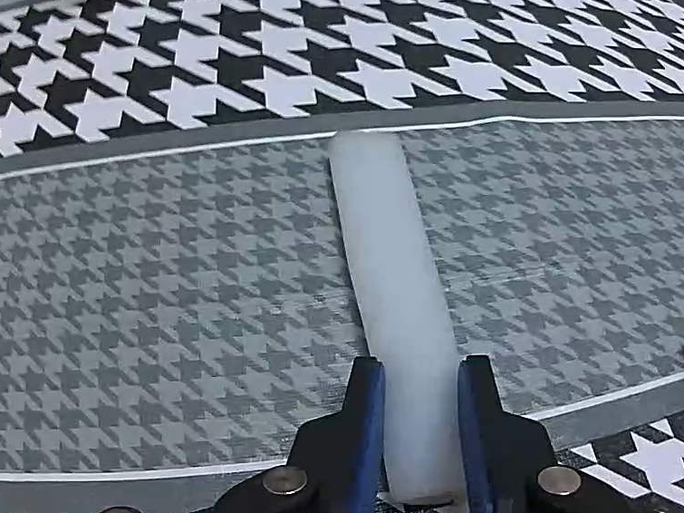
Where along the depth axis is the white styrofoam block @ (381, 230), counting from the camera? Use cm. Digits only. 15.5
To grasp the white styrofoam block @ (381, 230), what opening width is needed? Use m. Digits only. 0.022
